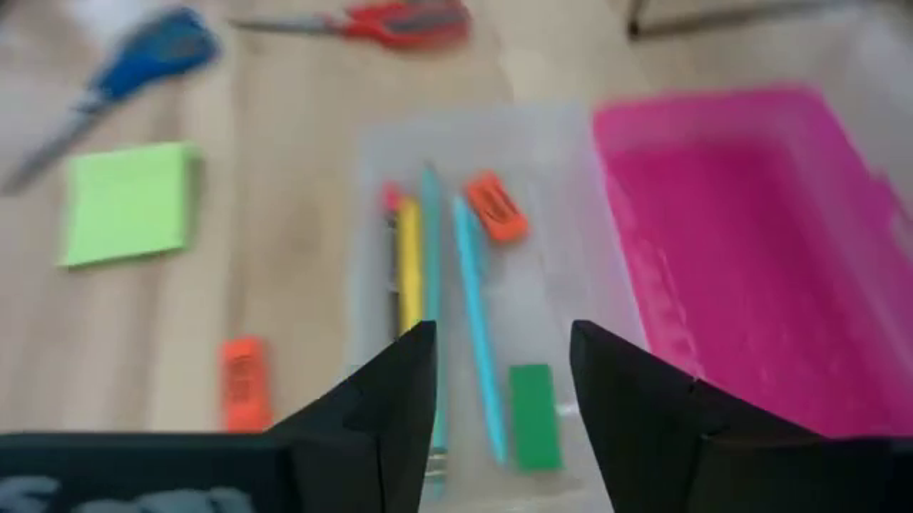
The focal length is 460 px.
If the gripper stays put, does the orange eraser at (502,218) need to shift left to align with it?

Yes.

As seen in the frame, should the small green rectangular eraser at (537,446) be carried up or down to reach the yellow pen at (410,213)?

Up.

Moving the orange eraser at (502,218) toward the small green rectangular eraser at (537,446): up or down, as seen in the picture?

Down.

